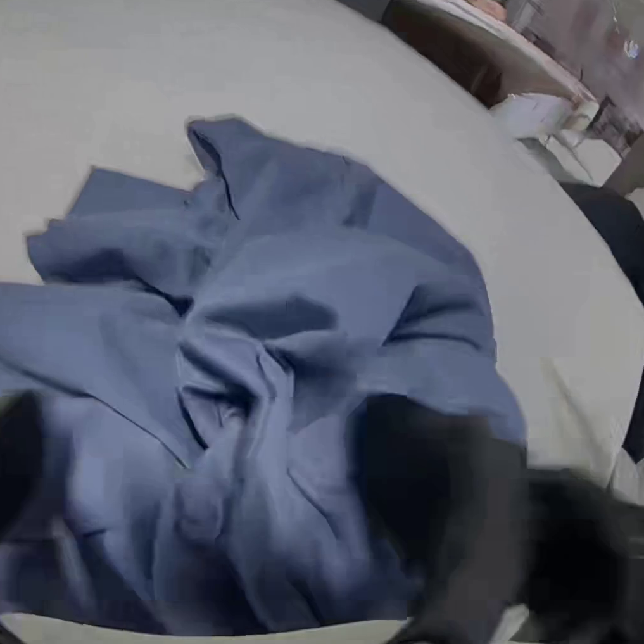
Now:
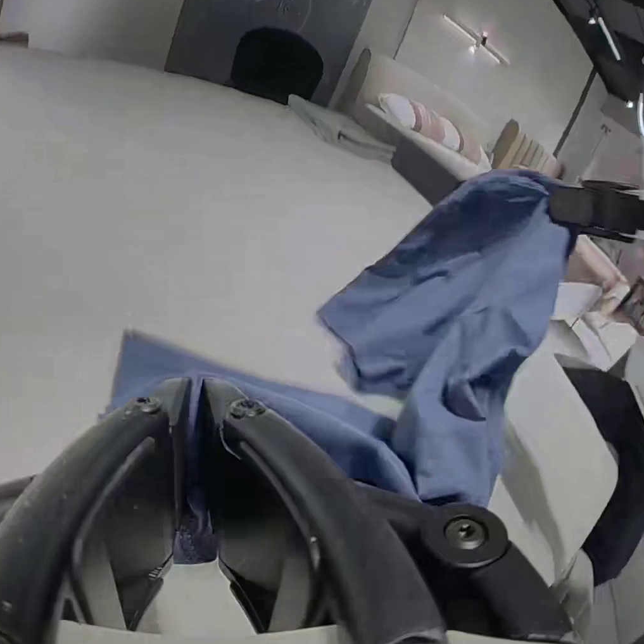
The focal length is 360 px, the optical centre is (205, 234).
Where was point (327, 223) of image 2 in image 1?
[161, 32]
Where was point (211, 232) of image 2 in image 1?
out of view
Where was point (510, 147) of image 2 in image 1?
out of view
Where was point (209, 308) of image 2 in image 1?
out of view
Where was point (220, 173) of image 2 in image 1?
[14, 23]
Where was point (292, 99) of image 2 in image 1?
out of view
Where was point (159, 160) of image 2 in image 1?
out of view
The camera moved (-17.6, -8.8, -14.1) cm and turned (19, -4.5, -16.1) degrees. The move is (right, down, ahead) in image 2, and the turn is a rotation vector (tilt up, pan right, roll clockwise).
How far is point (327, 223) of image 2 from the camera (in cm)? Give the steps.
Same point in image 1: (161, 32)
Lens distortion: too large to triangulate
Estimated depth ≈ 59.0 cm
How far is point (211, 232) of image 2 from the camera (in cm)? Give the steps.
Same point in image 1: out of view, so can't triangulate
Estimated depth ≈ 46.2 cm
